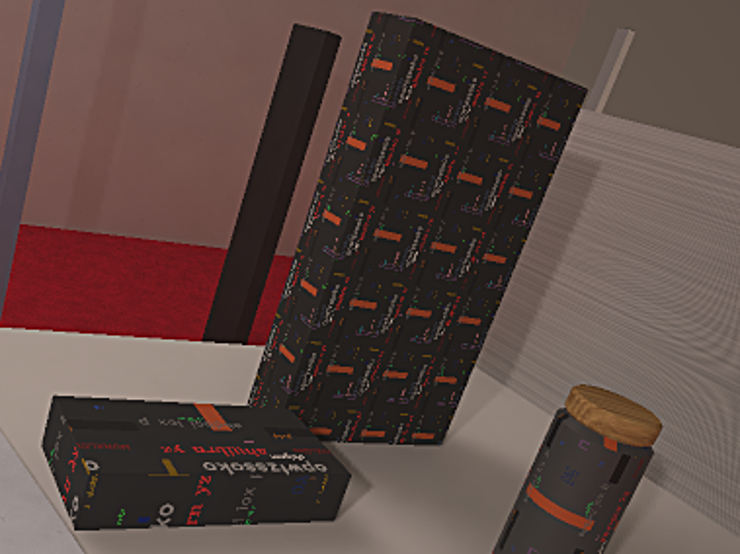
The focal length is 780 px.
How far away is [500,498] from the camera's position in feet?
2.164

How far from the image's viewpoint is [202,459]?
46.8cm

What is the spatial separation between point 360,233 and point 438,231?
0.072 metres

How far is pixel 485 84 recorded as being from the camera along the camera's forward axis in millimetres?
600

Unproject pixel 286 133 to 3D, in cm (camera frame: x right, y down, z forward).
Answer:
(-24.5, -41.4, 229.0)

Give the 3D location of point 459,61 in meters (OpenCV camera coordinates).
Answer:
(0.063, -0.153, 0.581)

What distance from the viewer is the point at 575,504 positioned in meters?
0.493

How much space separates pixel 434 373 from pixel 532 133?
0.212 metres

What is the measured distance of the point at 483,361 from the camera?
1.011 metres

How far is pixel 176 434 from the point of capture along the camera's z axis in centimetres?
48.8

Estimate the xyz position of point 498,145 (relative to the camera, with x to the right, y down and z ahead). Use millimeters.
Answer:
(98, -101, 628)

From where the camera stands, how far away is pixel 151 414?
501mm

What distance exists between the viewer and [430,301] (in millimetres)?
650

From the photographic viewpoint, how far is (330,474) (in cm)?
50.9

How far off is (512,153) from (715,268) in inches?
11.81
